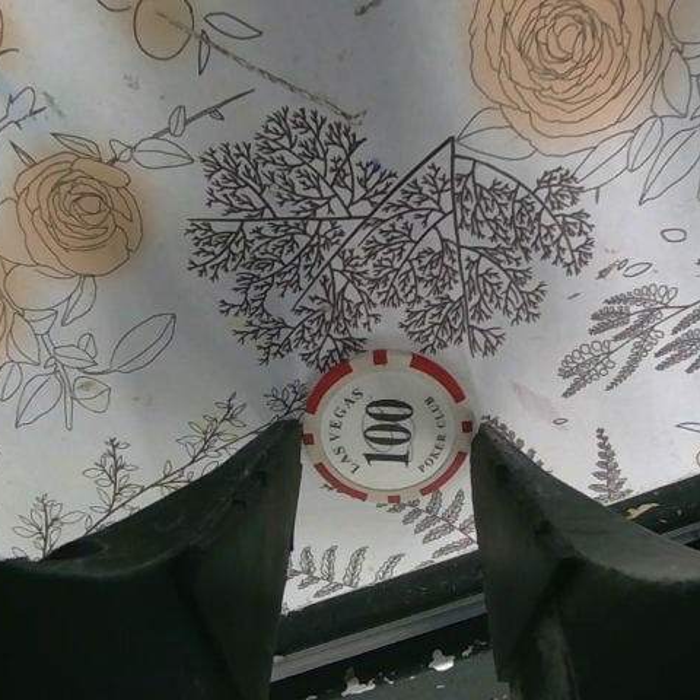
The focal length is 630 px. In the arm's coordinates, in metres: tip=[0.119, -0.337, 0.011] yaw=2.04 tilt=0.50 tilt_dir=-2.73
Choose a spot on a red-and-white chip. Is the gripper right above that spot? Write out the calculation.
Red-and-white chip: pixel (390, 416)
Spot straight below the gripper: (381, 435)
Error right in the image: about 0.002 m
Error up in the image: about 0.006 m
Image right, in the arm's axes = (cos(yaw), sin(yaw)) = (cos(2.04), sin(2.04)) = (-0.452, 0.892)
Image up, in the arm's axes = (-sin(yaw), cos(yaw)) = (-0.892, -0.452)
Move = error right * image right + error up * image up = 0.002 * (-0.452, 0.892) + 0.006 * (-0.892, -0.452) = (-0.006, -0.001) m
Target = tip + move = (0.119, -0.337) + (-0.006, -0.001) = (0.113, -0.338) m
Length of the move = sqrt((-0.006)^2 + (-0.001)^2) = 0.006 m
Lined up (within 0.02 m)? 0.006 < 0.02, so yes
